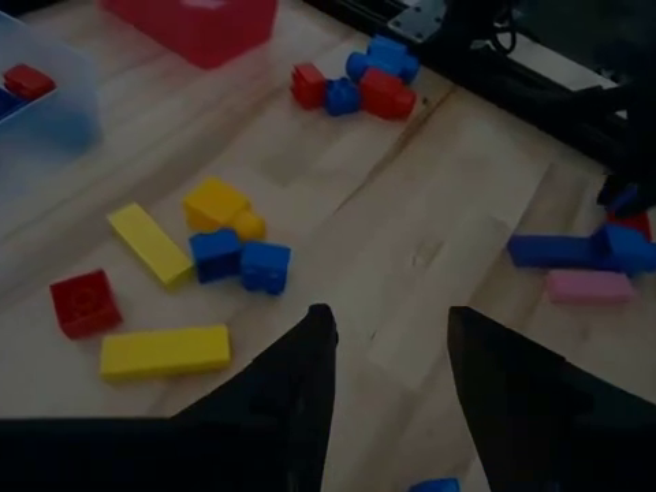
1. Of the two sideways gaps around the small blue block seen at (217, 246), is the gap to the left border the larger one?
no
2. On the horizontal interval spanning the centers of the red cube seen at (86, 309) and the small blue block seen at (217, 246), which end, left or right, is the small blue block seen at (217, 246) at?
right
3. If this photo were rotated 90 degrees clockwise, would the red cube seen at (86, 309) end up nearer the bottom or top?
top
